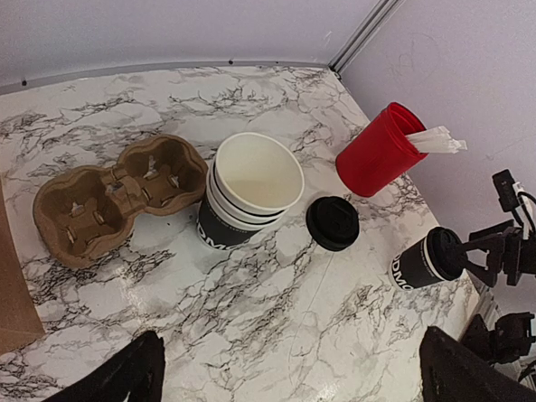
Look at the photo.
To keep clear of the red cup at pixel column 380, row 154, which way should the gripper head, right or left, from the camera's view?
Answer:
left
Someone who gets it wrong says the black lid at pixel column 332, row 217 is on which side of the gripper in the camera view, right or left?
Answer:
left
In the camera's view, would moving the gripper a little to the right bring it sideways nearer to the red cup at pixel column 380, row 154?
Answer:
yes
